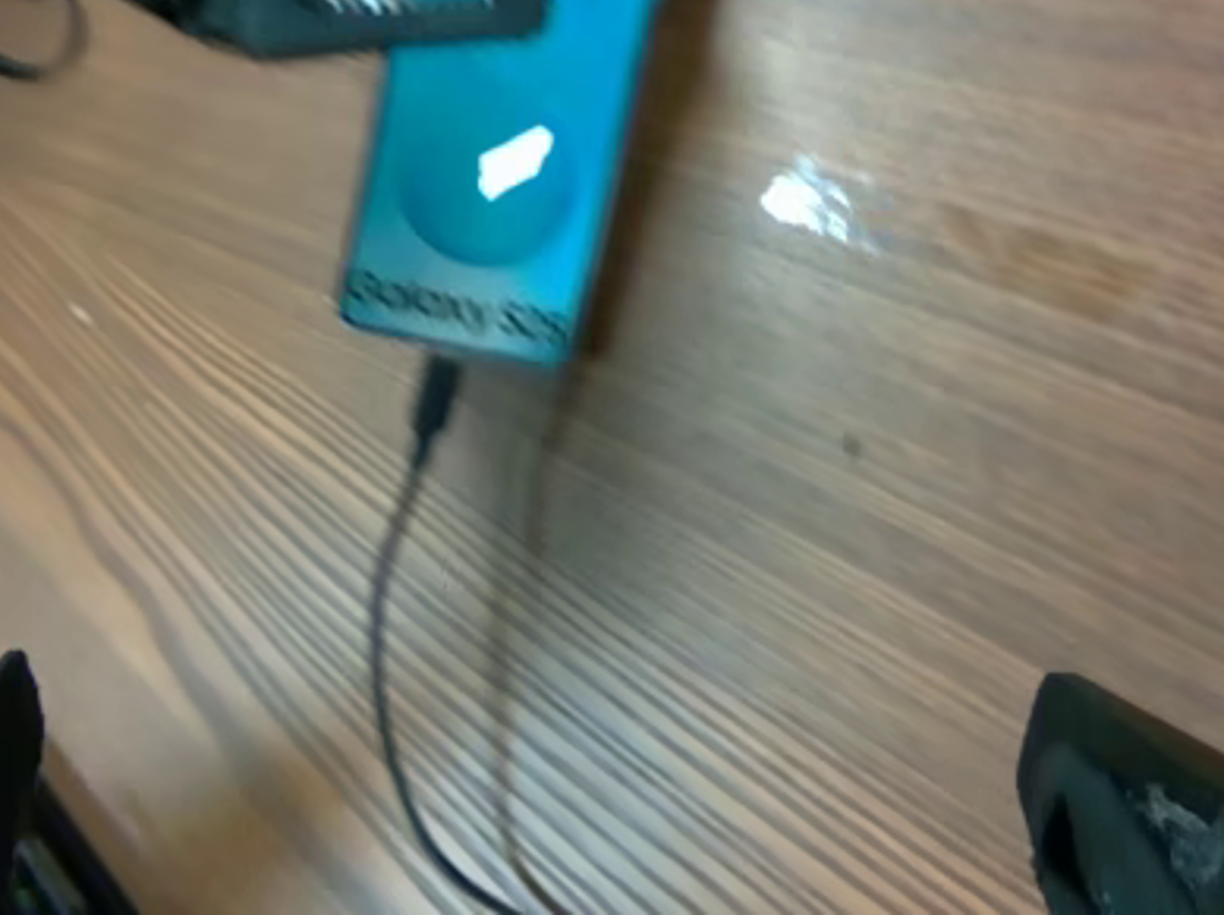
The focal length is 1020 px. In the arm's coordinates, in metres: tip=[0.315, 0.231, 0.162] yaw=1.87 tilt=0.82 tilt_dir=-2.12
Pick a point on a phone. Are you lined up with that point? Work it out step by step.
Phone: pixel (501, 124)
Spot straight below the gripper: (970, 591)
Error right in the picture ≈ -0.109 m
Error up in the picture ≈ 0.125 m
Picture right, in the arm's axes = (cos(yaw), sin(yaw)) = (cos(1.87), sin(1.87)) = (-0.295, 0.956)
Picture up, in the arm's axes = (-sin(yaw), cos(yaw)) = (-0.956, -0.295)
Move = error right · picture right + error up · picture up = -0.109 · (-0.295, 0.956) + 0.125 · (-0.956, -0.295) = (-0.087, -0.141) m
New position = tip + move = (0.315, 0.231) + (-0.087, -0.141) = (0.228, 0.090) m
Length of the move = √((-0.087)² + (-0.141)²) = 0.166 m
Lined up (within 0.02 m)? 0.166 ≥ 0.02, so no
